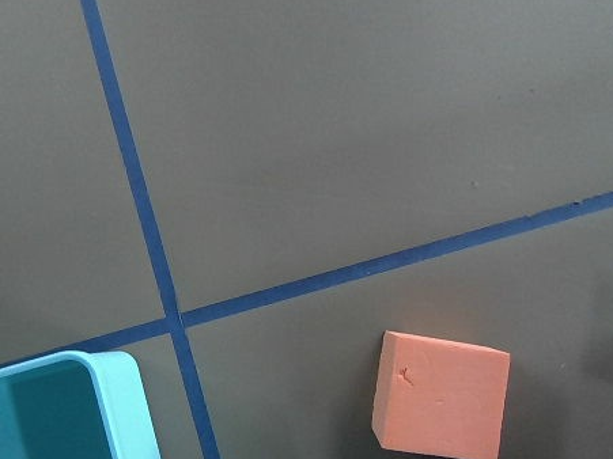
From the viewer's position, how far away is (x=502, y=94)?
41.1cm

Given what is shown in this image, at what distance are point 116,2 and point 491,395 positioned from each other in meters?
0.332

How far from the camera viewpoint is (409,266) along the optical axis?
0.399 m

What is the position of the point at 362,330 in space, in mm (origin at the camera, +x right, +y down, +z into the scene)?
(35, 64, 395)

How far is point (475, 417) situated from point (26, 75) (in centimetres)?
34.2

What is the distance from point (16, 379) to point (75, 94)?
0.599 ft

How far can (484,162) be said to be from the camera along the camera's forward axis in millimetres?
407

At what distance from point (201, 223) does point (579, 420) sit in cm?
26.8

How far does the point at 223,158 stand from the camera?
1.326 ft

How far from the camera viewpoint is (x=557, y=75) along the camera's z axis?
1.354 feet

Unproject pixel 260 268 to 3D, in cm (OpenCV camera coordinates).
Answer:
(-2.9, 2.4, 39.8)

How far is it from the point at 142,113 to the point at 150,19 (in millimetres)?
61

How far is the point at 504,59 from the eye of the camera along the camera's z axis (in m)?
0.413

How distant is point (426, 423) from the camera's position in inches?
13.05

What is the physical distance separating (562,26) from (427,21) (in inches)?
3.44

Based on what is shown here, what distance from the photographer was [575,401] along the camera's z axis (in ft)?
1.289

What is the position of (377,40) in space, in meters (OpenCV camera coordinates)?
(0.045, -0.122, 0.413)

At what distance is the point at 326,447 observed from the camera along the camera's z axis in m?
0.388
